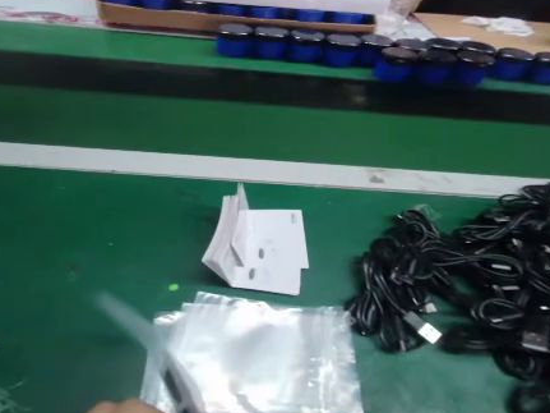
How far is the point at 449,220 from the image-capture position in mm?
397

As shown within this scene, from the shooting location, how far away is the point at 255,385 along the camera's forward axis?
280 millimetres

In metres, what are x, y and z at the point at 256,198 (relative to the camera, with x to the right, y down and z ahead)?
(-0.018, -0.012, 0.384)

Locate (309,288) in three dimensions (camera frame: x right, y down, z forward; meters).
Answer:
(0.026, 0.080, 0.327)

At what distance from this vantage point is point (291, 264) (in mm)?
337

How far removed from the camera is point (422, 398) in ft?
0.96

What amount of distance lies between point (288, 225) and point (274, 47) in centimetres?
45.2

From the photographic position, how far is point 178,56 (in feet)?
1.91

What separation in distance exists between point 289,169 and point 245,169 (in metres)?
0.05

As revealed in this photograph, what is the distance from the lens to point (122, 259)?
0.33m

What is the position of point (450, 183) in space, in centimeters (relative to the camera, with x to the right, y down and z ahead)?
(18.7, -3.5, 44.0)

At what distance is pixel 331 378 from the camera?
0.28 m

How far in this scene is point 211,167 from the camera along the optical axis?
0.41 metres

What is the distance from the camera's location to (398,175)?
43.9 centimetres

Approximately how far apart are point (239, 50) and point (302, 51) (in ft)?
0.35
